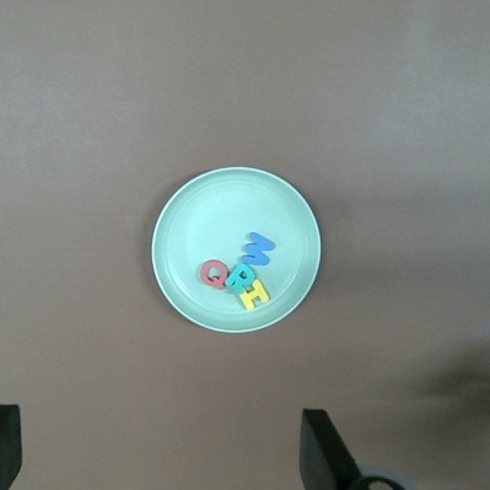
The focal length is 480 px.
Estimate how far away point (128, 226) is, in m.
0.580
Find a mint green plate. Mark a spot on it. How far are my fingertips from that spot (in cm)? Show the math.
Where the fingertips would meet: pixel (161, 433), depth ≈ 16.4 cm
Mint green plate: pixel (208, 217), depth ≈ 57.7 cm
Ahead = object depth - fingertip depth = 57.7 - 16.4 = 41.3 cm
Right of the fingertips ≈ 3.0 cm
Down from the fingertips ≈ -10.5 cm
Straight-line distance = √(ahead² + right² + down²) = √(41.3² + 3.0² + (-10.5)²) = 42.7 cm
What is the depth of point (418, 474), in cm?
65.7
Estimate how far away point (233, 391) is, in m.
0.626
